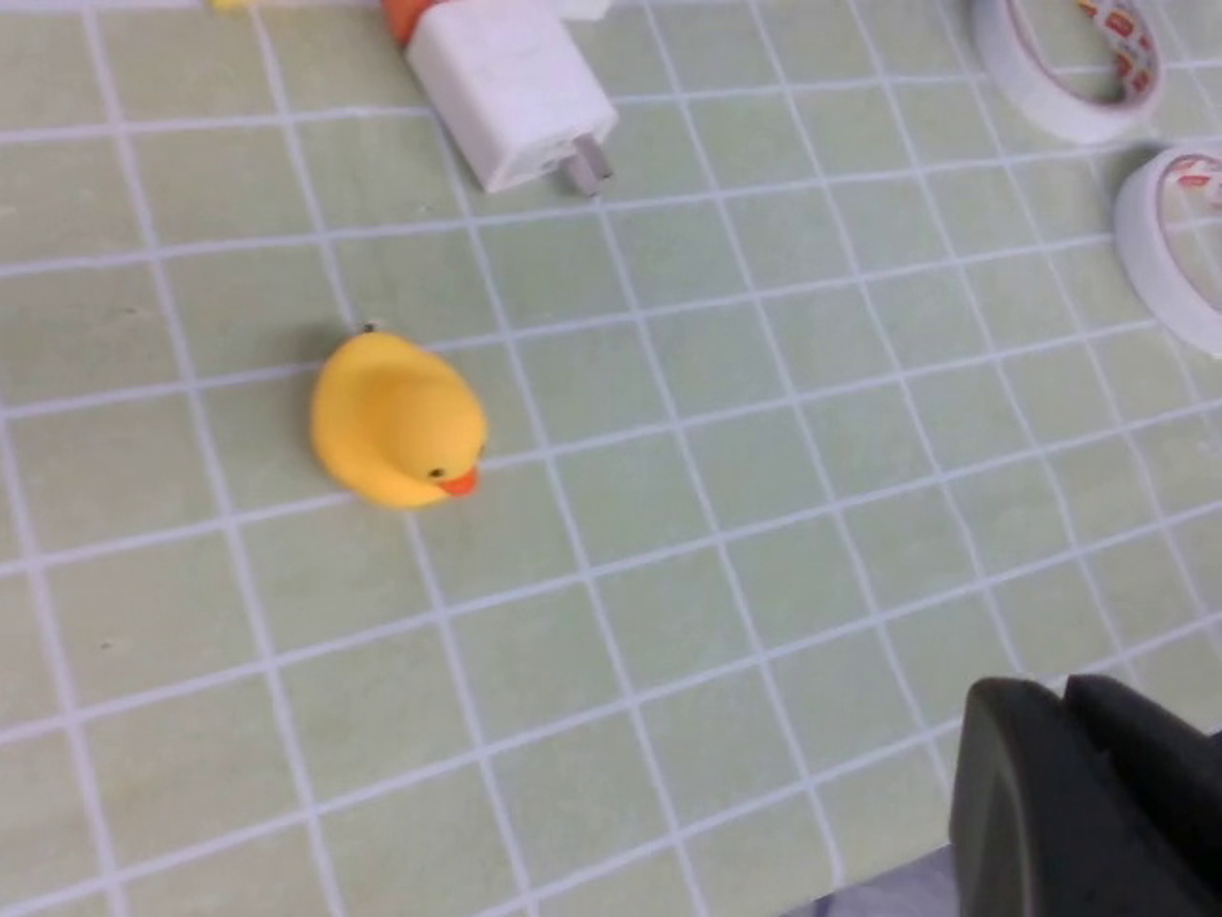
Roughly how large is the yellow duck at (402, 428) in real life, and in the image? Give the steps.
Real size ≈ 5.0 cm
Endpoints: (317, 383), (474, 466)
Size in the image = √((474 - 317)² + (466 - 383)²) = 178 px
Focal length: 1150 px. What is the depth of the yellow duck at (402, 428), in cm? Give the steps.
Depth = focal length × real size / size in the image = 1150 × 5.0 / 178 = 32.3 cm
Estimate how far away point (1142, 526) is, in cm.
43.9
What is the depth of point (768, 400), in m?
0.39
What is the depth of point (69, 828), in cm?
27.3
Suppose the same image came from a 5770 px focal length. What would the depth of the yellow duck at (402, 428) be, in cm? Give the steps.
Depth = focal length × real size / size in the image = 5770 × 5.0 / 178 = 162.1 cm
